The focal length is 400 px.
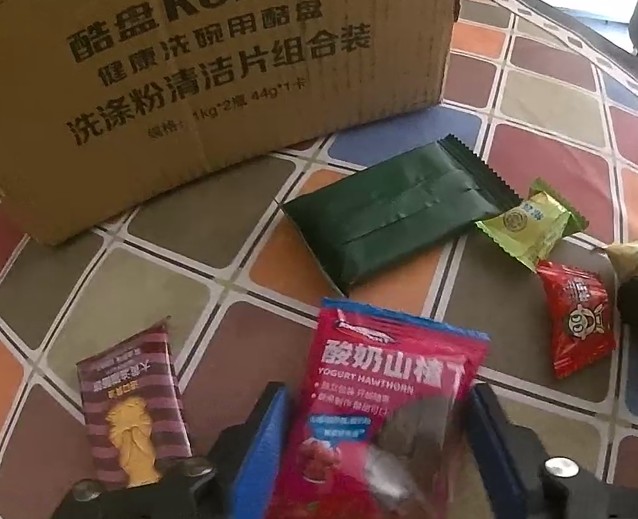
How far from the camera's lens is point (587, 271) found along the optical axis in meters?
0.14

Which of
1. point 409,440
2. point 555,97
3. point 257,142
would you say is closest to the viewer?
point 409,440

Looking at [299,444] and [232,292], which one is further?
[232,292]

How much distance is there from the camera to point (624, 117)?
195 mm

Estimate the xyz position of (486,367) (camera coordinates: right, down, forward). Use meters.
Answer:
(0.055, 0.036, 0.120)

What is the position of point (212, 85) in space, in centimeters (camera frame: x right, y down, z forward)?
(-4.5, -7.1, 14.8)

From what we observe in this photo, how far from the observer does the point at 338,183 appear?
0.529ft

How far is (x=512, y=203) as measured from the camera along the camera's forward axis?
0.484ft

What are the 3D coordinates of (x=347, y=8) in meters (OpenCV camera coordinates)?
(0.008, -0.102, 0.138)

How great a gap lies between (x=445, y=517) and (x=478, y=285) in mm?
84

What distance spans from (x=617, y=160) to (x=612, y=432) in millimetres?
154

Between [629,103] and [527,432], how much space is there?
267 mm

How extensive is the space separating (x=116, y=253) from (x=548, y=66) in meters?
0.30

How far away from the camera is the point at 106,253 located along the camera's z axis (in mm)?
172

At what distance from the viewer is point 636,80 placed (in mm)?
228

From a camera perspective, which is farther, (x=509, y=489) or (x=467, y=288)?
(x=467, y=288)

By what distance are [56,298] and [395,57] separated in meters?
0.20

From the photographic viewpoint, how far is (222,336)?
0.14m

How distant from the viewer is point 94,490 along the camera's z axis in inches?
2.60

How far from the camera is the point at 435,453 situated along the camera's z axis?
3.72 inches

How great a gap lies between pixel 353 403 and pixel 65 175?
0.15 meters

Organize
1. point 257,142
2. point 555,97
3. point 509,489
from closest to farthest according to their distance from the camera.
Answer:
1. point 509,489
2. point 257,142
3. point 555,97
